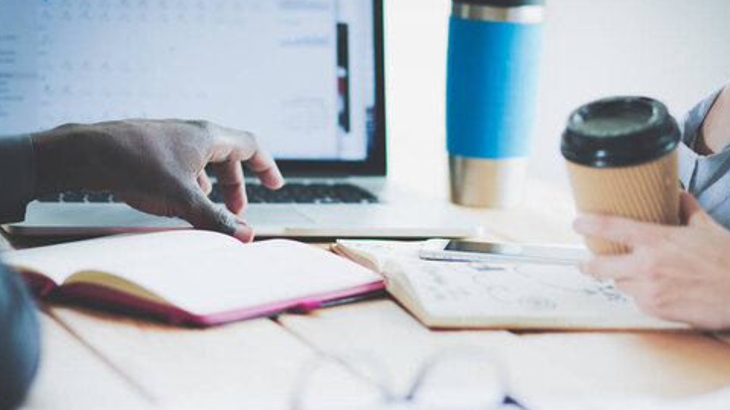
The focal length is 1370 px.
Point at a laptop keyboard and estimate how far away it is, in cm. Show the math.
Location: (255, 195)
Endpoints: (38, 198), (374, 195)
Span in pixels = sqrt((374 - 38)^2 + (198 - 195)^2) = 336 px
True span: about 27.3 cm
Distance from the camera = focal length * true span / span in pixels = 1370 * 27.3 / 336 = 111.3 cm
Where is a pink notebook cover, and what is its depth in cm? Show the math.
Location: (186, 316)
Endpoints: (31, 288), (381, 288)
Span in pixels = 381 - 31 = 350 px
True span: about 20.6 cm
Distance from the camera = focal length * true span / span in pixels = 1370 * 20.6 / 350 = 80.6 cm
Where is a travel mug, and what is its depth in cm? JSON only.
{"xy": [491, 73], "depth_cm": 113.4}
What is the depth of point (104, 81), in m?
1.137
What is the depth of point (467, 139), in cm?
115.4
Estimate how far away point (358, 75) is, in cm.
116.7
